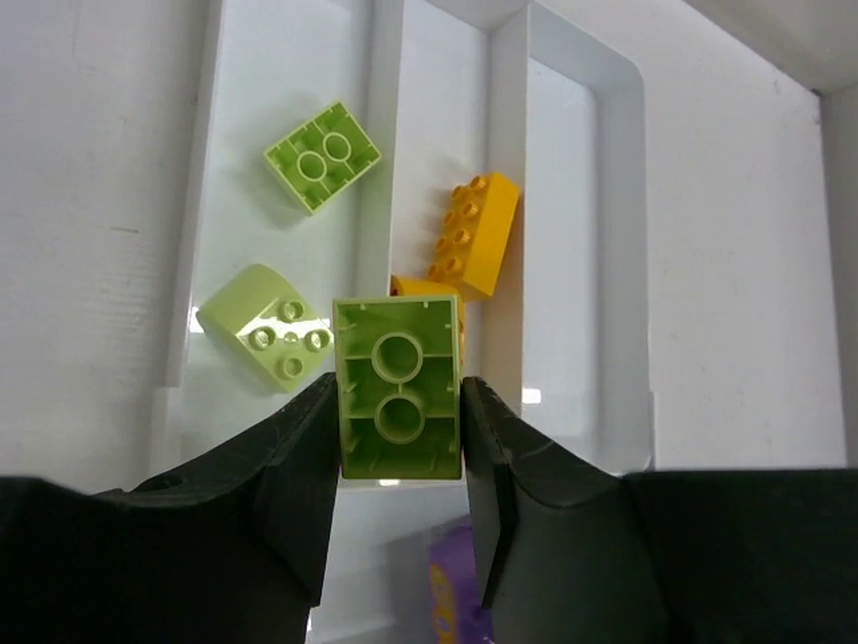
- What does the small green brick seen at (397, 342) measure lengthwise, in centimeters? Leave out the unit.
= 4.7
- which one is more distant the purple lego or the small green brick seen at (397, 342)
= purple lego
- Do you know how wide the light green brick seen at (258, 315) is, in centimeters? Leave out the unit.
= 3.5
- From the purple lego seen at (463, 623), how far is the small green brick seen at (397, 342), in centimeters? Leave out the unit.
= 19.2
- gripper aperture needed for the small green brick seen at (397, 342), in centimeters? Leave out the unit.
= 3.1
